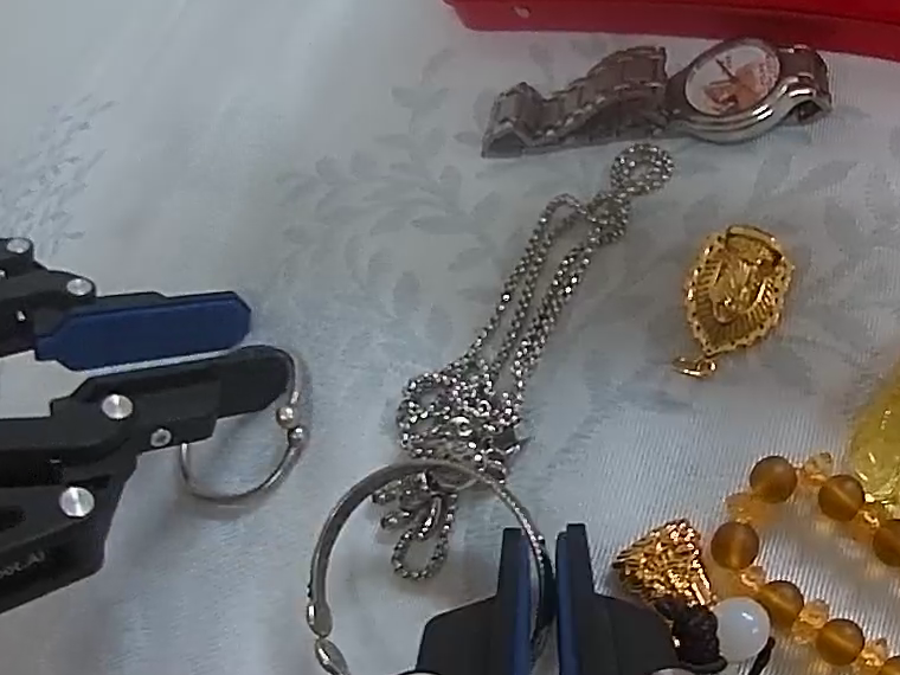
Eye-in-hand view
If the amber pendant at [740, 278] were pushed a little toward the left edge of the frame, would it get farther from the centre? no
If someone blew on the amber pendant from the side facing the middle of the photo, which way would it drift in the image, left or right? right
